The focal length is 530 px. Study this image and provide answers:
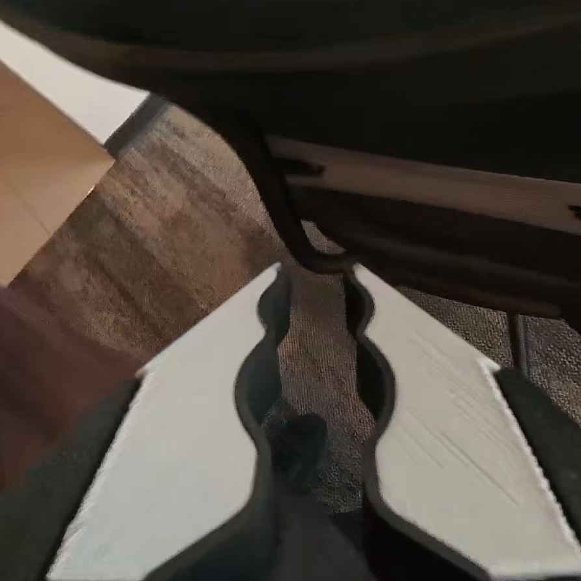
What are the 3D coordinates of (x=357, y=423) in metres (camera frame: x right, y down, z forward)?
(0.146, 0.284, 1.084)

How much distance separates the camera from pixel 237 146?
18.68 inches

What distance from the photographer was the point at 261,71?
0.285 m

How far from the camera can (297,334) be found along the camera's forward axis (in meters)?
1.213

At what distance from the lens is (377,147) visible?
0.376 meters

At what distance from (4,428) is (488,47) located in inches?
9.92

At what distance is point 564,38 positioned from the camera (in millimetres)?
215

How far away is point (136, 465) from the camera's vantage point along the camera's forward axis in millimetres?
77

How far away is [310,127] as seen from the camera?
38.0 cm

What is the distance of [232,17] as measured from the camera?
0.258 m

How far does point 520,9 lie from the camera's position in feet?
0.676

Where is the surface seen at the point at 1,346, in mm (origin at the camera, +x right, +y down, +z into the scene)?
(-127, 26, 241)

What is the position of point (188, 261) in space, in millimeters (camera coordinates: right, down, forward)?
(-264, -69, 1423)
